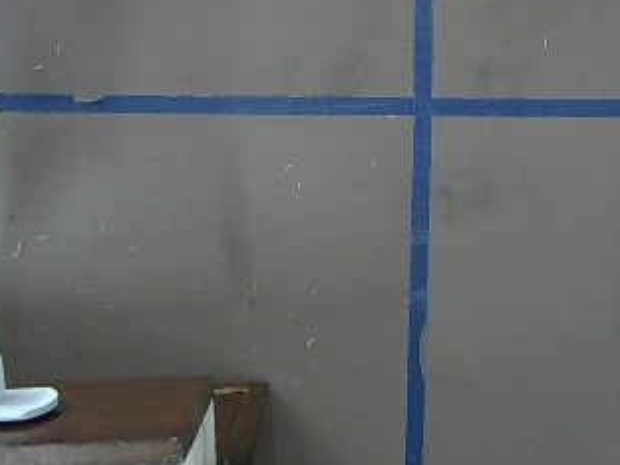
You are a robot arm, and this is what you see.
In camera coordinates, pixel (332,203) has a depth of 50.2 cm.
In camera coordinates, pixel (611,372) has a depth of 51.1 cm.
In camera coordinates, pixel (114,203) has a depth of 50.5 cm.
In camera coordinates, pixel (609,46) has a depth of 48.7 cm.
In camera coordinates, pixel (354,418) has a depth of 51.8 cm.
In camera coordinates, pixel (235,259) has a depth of 50.7 cm.
